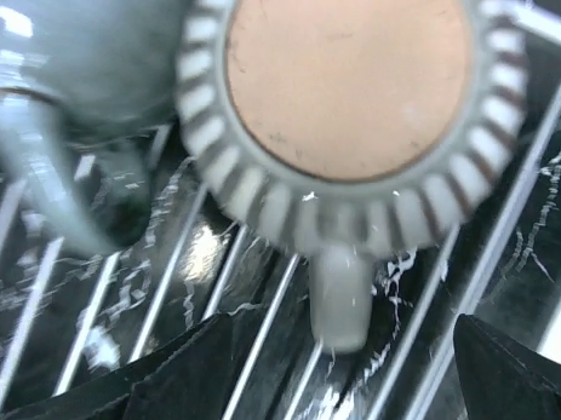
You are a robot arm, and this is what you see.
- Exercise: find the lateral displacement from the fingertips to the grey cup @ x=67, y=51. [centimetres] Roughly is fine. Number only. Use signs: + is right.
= -7
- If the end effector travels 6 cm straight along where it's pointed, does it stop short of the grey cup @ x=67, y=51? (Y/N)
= N
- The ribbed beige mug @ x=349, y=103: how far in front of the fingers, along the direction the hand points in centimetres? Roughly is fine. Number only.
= 2
